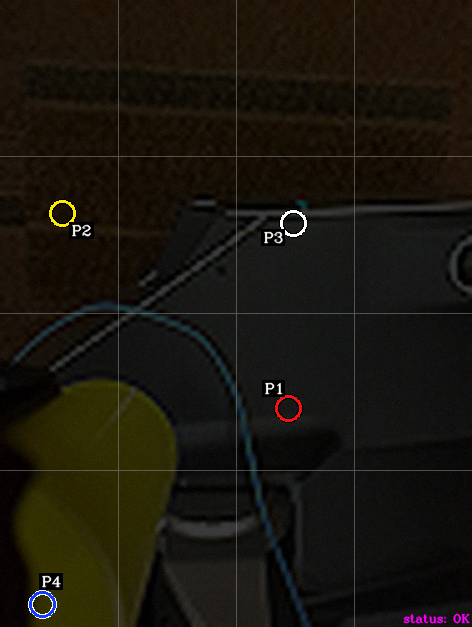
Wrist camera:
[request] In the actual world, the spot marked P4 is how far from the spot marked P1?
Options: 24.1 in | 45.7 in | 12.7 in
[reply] 12.7 in
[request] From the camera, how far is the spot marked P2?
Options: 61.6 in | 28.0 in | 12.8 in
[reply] 28.0 in
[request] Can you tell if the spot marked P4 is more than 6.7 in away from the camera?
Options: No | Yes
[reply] No
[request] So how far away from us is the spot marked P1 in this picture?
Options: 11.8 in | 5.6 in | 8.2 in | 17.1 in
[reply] 17.1 in
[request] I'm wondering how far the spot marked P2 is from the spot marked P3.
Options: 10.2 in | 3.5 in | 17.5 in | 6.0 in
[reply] 17.5 in
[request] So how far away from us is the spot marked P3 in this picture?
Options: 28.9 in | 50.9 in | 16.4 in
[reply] 16.4 in
